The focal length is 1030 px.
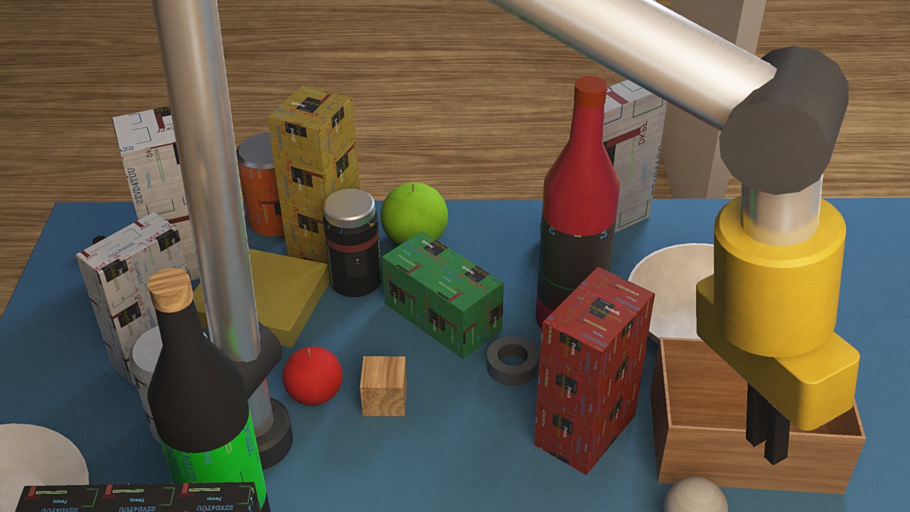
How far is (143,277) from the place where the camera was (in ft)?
3.349

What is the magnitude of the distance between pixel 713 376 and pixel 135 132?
2.142ft

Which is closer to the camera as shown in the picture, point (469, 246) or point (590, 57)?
point (590, 57)

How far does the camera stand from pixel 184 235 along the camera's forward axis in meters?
1.159

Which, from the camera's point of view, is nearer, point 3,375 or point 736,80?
point 736,80

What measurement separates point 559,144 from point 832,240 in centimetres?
215.0

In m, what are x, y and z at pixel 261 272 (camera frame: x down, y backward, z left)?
(0.018, -1.174, 0.221)

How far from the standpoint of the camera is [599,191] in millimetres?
1001

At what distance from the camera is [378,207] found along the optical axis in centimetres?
130.6

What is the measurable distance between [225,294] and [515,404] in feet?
1.130

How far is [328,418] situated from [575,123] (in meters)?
0.384

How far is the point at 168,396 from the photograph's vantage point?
2.615 ft

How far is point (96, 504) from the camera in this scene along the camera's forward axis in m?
0.711

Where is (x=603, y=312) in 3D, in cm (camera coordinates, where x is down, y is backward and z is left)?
(5.0, -91.3, -13.2)

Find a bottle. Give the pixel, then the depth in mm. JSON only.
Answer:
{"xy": [577, 203], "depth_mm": 1003}

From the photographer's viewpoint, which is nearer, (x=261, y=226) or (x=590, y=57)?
(x=590, y=57)

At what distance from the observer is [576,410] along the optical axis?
943 mm

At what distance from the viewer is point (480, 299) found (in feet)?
3.518

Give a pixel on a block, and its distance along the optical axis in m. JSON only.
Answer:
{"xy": [383, 386], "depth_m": 1.020}
